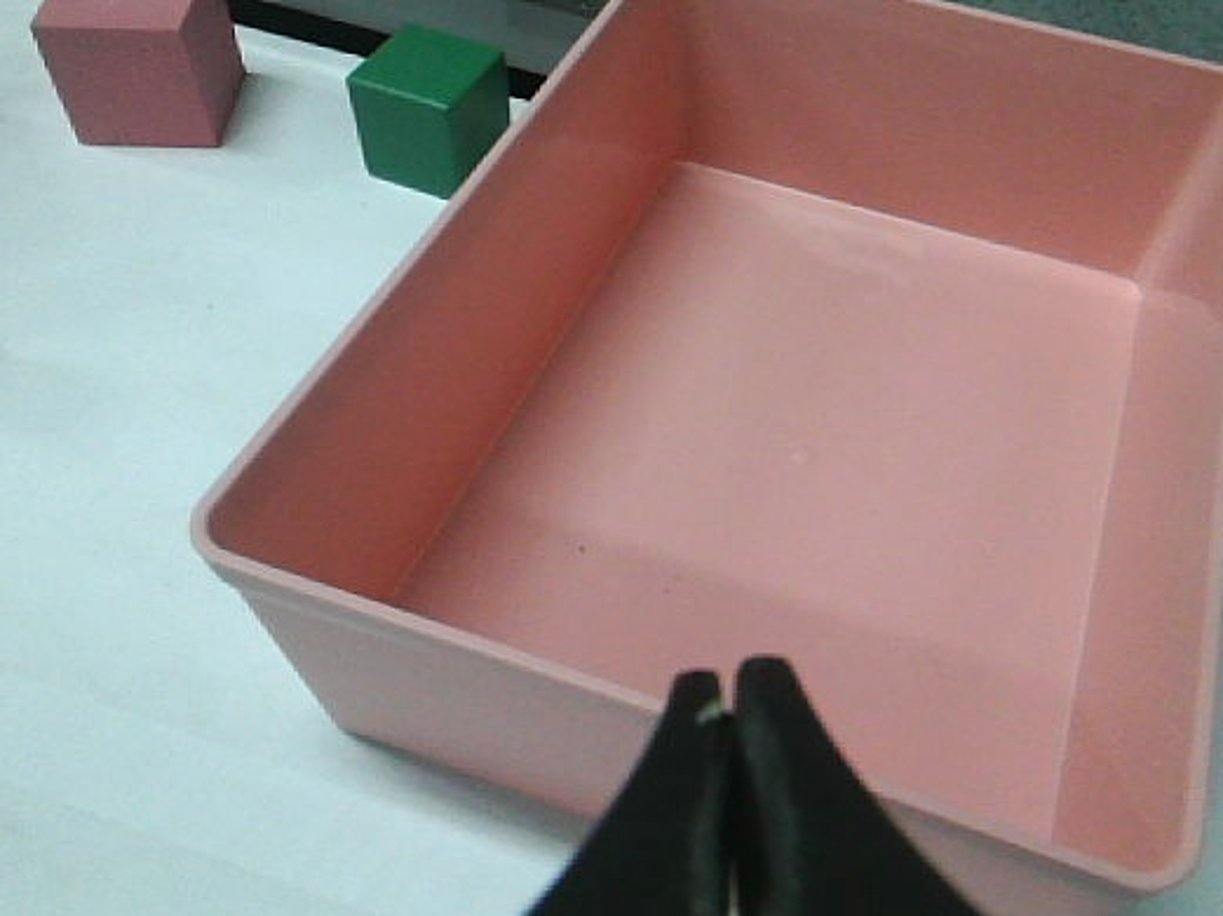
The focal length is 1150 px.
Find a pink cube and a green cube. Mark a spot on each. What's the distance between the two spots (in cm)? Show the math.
Pink cube: pixel (134, 41), depth ≈ 48.1 cm
Green cube: pixel (433, 88), depth ≈ 48.3 cm
Offset in the image plane ≈ 12.3 cm
Depth offset = 48.3 − 48.1 = 0.2 cm
Distance = √(offset in the image plane² + depth offset²) = √(12.3² + 0.2²) = 12.3 cm
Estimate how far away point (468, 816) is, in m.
0.338
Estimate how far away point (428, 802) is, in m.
0.341
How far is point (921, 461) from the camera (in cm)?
43.3
